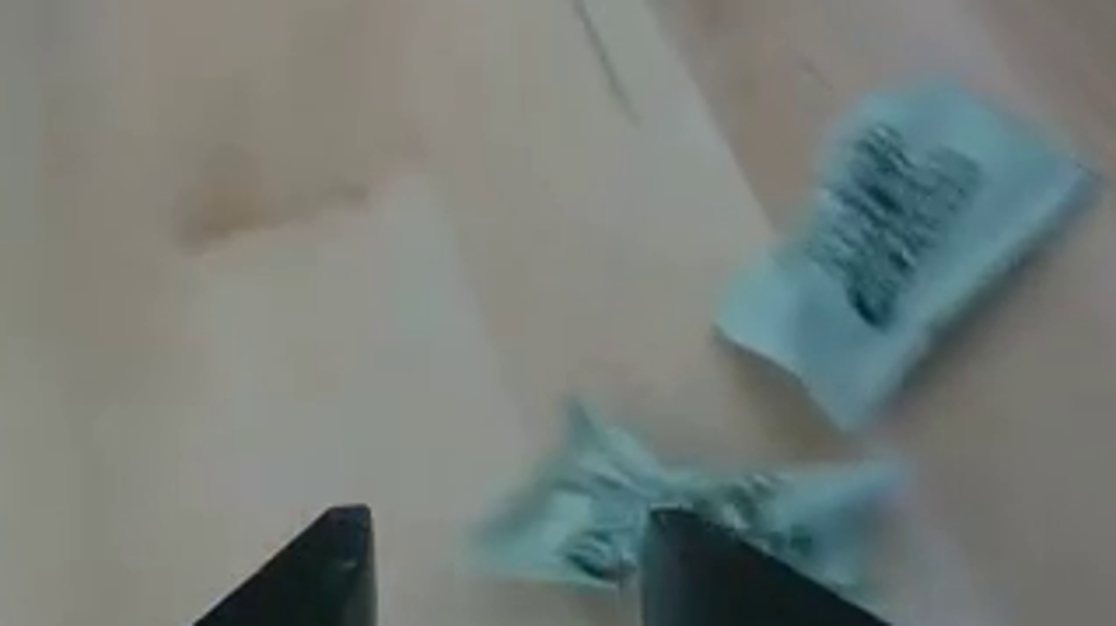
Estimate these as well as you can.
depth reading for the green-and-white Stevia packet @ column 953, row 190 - 16 cm.
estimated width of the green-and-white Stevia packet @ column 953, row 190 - 3 cm.
